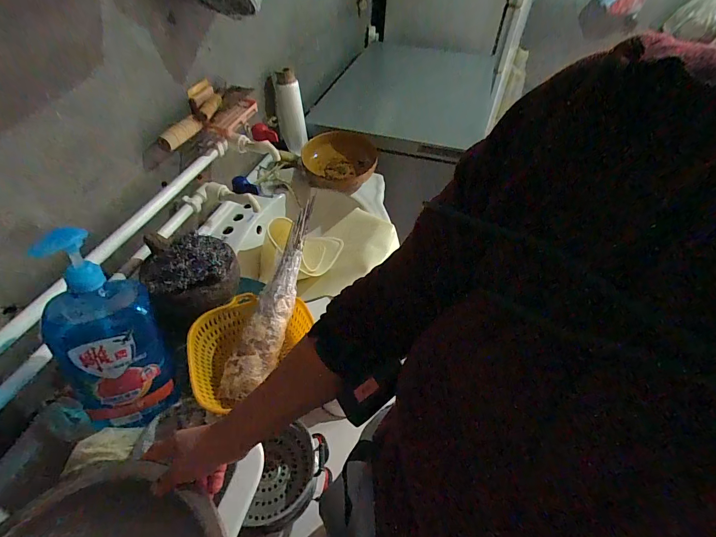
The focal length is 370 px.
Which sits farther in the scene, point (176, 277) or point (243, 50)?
point (243, 50)

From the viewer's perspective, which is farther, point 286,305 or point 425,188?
point 425,188

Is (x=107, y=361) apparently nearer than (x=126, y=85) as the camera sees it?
Yes

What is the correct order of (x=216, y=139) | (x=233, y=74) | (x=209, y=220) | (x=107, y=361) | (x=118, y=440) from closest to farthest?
1. (x=107, y=361)
2. (x=118, y=440)
3. (x=216, y=139)
4. (x=209, y=220)
5. (x=233, y=74)

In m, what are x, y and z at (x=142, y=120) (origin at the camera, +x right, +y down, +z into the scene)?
(-0.382, -0.263, 0.650)

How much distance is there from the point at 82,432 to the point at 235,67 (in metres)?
0.885

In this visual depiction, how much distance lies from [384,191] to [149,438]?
0.774 m

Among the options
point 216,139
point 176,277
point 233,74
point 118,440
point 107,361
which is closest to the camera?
point 107,361

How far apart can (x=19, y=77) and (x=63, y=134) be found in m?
0.084

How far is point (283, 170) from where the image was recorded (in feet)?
3.153

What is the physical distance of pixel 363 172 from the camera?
102.0cm

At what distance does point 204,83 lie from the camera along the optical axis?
0.733 m

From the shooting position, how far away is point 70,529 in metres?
0.433

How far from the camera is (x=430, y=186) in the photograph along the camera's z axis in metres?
1.033

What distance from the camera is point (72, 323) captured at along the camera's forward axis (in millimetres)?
411

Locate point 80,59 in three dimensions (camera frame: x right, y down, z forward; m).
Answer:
(-0.396, -0.298, 0.521)

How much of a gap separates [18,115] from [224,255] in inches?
12.45

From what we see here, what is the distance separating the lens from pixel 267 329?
573 millimetres

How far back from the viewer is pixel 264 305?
586mm

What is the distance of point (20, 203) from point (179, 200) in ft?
0.843

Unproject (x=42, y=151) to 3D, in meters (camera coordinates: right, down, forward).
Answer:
(-0.452, -0.167, 0.523)

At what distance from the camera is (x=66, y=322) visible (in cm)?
41.0

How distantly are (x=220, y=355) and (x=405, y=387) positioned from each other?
371 millimetres
